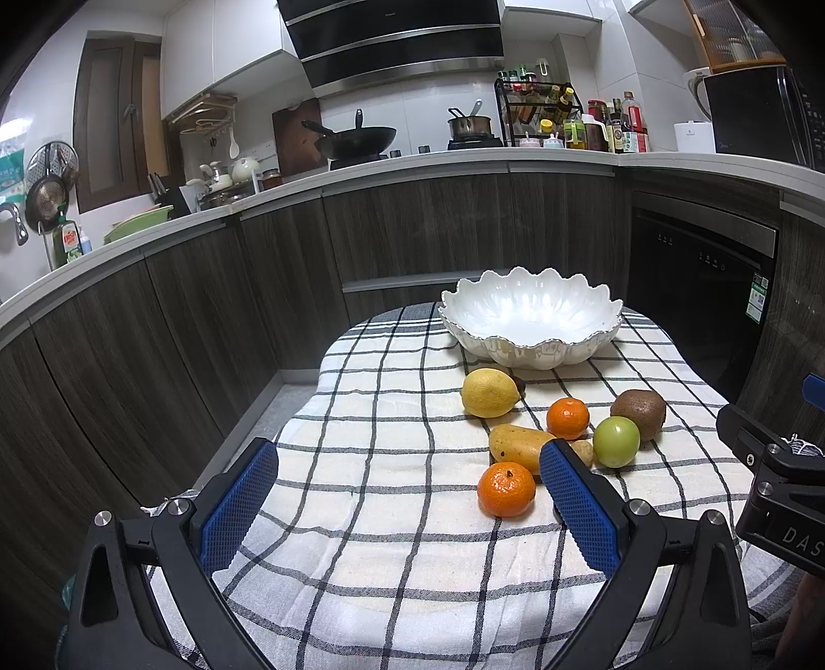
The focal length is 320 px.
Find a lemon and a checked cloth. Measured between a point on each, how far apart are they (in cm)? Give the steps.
Lemon: pixel (489, 393), depth: about 31.8 cm
Checked cloth: pixel (402, 541), depth: about 22.3 cm
Gap across the image: about 14.1 cm
Depth gap = 31.8 - 22.3 = 9.5 cm
Total distance = sqrt(gap across the image^2 + depth gap^2) = sqrt(14.1^2 + 9.5^2) = 17.0 cm
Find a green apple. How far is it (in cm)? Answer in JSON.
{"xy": [616, 441], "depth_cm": 22.9}
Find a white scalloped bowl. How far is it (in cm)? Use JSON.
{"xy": [531, 315], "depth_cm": 53.5}
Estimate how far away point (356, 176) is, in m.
0.853
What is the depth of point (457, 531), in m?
0.226
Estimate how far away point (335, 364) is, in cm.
49.5
